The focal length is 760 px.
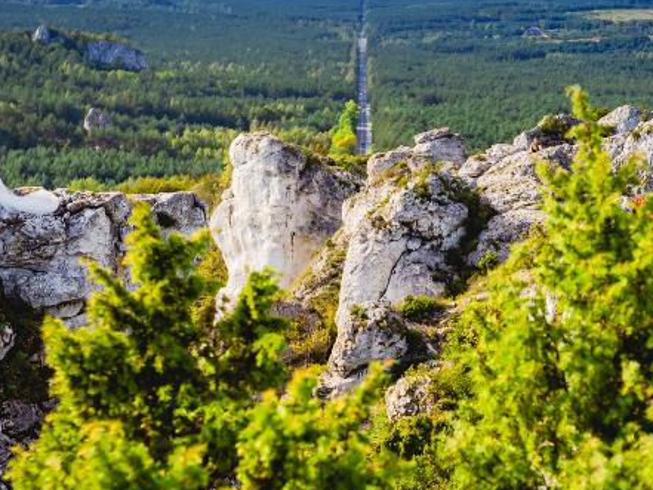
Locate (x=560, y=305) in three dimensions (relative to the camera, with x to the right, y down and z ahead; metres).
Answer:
(1.96, 0.50, 6.22)

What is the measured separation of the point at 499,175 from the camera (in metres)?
24.8

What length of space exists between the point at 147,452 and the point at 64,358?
102 centimetres

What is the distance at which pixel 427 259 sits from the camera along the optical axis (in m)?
20.7

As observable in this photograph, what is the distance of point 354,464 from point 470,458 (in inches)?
44.1

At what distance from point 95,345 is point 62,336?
26 cm

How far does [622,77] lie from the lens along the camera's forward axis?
196 feet

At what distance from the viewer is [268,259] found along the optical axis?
91.2 ft

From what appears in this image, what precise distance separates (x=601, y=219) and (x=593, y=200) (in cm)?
21

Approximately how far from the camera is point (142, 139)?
232 feet

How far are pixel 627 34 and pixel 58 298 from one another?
55904 mm

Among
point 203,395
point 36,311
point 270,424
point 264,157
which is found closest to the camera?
point 270,424

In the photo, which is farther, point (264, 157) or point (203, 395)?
point (264, 157)

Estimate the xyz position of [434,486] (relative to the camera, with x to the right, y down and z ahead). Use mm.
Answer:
(1918, 4189, 13359)

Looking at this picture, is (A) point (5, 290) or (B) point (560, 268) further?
(A) point (5, 290)

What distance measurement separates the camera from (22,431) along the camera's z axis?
32.8ft

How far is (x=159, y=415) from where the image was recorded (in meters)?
6.47

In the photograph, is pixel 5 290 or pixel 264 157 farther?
pixel 264 157

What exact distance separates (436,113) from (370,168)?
44288mm

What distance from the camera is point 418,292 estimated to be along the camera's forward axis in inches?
798

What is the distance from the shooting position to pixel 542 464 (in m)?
6.07

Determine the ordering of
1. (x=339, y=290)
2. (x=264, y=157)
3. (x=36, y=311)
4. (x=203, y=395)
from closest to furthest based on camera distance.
(x=203, y=395)
(x=36, y=311)
(x=339, y=290)
(x=264, y=157)

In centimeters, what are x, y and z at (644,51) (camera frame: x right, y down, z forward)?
(2435, -1481, 5559)
